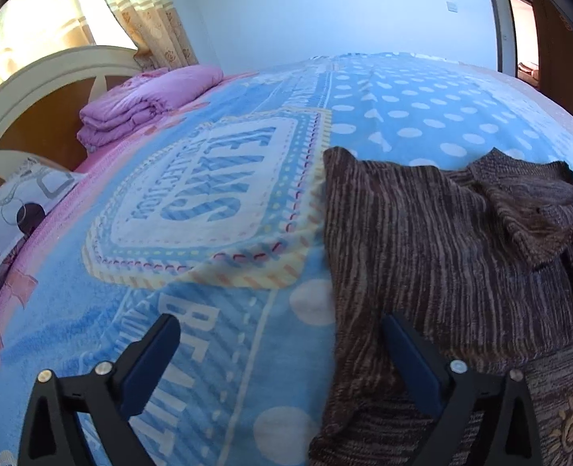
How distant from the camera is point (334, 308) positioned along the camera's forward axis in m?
0.121

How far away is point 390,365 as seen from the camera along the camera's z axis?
9.0 centimetres

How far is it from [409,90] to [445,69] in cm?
40.8

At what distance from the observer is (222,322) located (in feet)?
0.419

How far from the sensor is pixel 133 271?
0.574ft

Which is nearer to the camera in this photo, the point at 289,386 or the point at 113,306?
the point at 289,386

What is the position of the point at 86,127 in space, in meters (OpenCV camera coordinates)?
(-0.775, -0.433, 0.651)

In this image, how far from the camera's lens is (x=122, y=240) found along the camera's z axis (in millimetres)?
214

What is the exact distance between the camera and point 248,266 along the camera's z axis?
0.499 ft

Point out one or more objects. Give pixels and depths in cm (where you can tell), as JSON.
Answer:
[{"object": "headboard", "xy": [26, 94]}, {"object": "bed", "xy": [226, 334], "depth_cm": 12.2}]

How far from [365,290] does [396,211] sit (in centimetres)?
5.8

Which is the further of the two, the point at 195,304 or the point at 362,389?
the point at 195,304

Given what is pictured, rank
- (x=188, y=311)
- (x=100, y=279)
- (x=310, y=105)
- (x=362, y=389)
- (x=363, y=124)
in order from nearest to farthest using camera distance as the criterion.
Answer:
(x=362, y=389) → (x=188, y=311) → (x=100, y=279) → (x=363, y=124) → (x=310, y=105)

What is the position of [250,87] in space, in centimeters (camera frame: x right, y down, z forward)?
(-9.3, -40.0, 57.8)

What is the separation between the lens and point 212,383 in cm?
10.3

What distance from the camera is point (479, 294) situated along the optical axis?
10.2 cm

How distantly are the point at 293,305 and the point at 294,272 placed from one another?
0.022 meters

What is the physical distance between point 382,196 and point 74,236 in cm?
37.6
